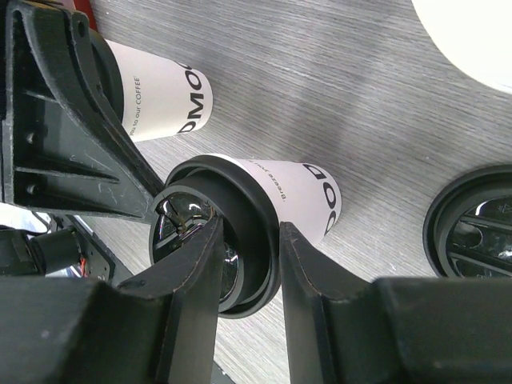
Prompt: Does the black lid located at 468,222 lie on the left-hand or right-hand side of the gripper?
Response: Right, that's it.

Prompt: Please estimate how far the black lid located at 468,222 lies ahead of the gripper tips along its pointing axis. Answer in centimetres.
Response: That'd be 1.9 cm.

